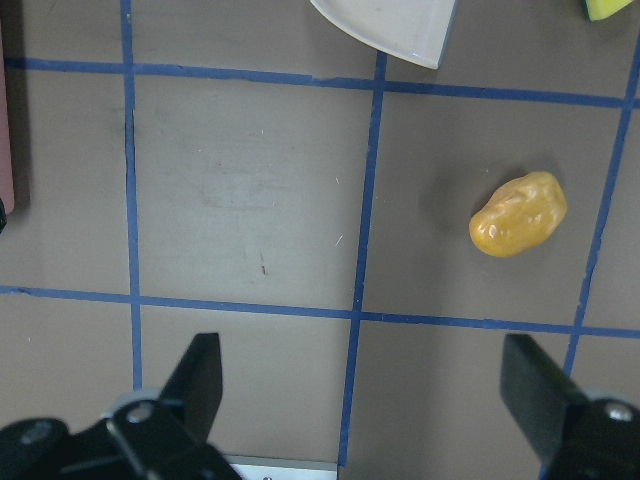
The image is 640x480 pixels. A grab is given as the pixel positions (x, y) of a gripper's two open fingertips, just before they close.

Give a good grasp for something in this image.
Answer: [[477, 196], [535, 250]]

